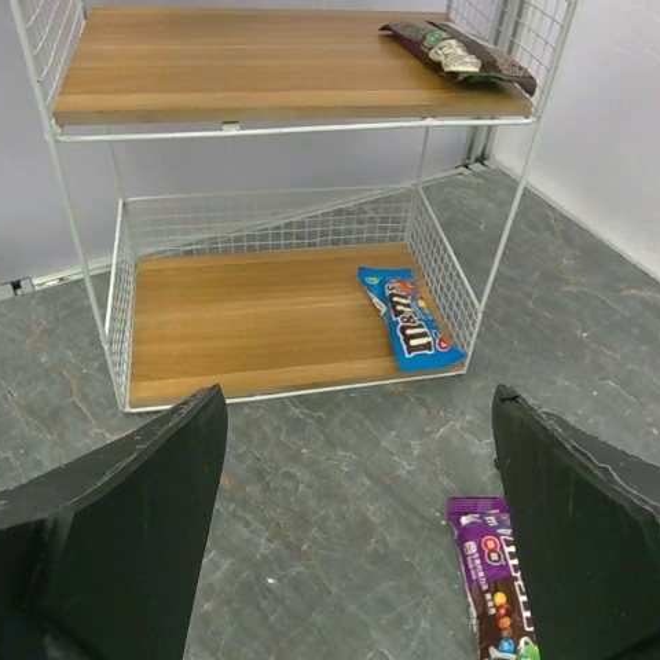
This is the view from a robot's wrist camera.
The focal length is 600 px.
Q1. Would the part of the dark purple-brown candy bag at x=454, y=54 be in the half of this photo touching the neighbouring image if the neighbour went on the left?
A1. no

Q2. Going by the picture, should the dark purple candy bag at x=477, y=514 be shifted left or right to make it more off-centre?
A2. right

